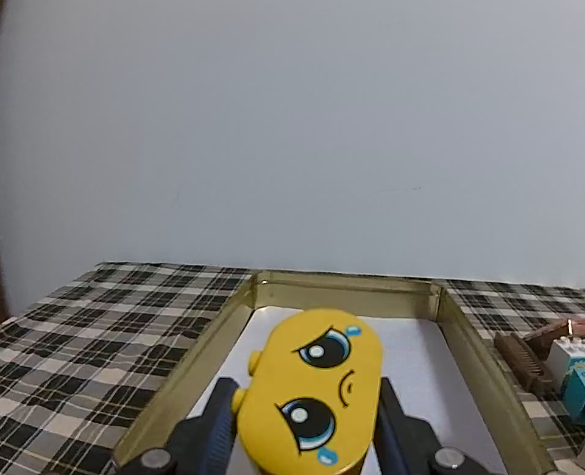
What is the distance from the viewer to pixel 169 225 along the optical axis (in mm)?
565

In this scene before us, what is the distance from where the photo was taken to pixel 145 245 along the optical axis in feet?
1.89

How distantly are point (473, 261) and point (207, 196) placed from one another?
0.42 metres

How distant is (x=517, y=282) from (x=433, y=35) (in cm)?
40.8

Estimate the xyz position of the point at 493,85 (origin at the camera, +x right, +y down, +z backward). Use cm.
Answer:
(29.7, -24.1, -47.2)

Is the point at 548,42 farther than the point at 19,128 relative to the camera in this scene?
No

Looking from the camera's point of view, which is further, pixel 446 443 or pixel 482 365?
pixel 482 365

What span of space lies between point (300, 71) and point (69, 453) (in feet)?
1.69

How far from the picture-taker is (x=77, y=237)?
1.924 ft

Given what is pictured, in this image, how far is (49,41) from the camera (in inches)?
20.38

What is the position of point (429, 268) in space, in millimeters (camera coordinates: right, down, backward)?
(208, 43, -539)

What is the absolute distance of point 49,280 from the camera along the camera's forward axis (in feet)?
2.00

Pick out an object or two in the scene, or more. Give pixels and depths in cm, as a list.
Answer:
- yellow crying-face box [313,400]: 8.5 cm
- plaid-covered desk [8,364]: 25.4 cm
- gold tray [186,364]: 20.3 cm

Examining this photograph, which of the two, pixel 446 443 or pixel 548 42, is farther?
pixel 548 42

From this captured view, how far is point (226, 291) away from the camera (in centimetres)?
46.1

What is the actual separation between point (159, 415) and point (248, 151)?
0.42 meters

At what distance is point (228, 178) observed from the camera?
1.779 ft

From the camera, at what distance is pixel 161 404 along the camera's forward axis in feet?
0.55
